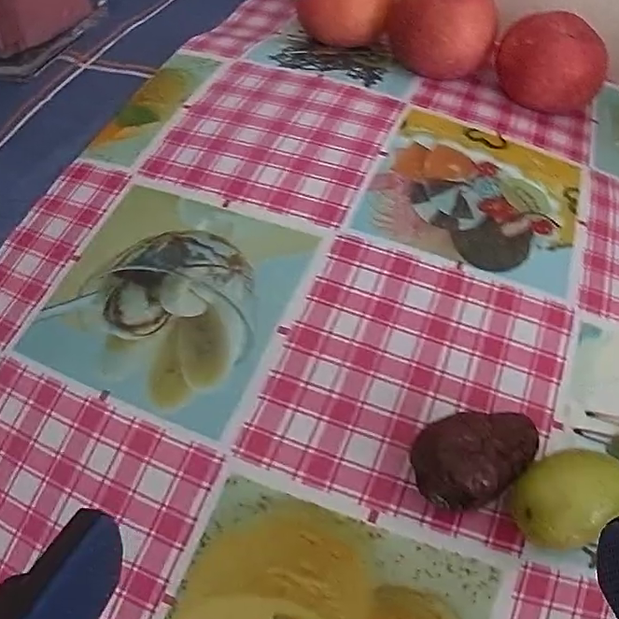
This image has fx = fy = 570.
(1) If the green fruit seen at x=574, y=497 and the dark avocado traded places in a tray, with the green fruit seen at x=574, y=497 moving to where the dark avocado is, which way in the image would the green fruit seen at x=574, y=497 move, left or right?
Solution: left
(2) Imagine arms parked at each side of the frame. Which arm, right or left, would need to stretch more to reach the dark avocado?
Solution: left
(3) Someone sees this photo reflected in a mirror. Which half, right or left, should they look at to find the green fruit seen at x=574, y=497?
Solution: left
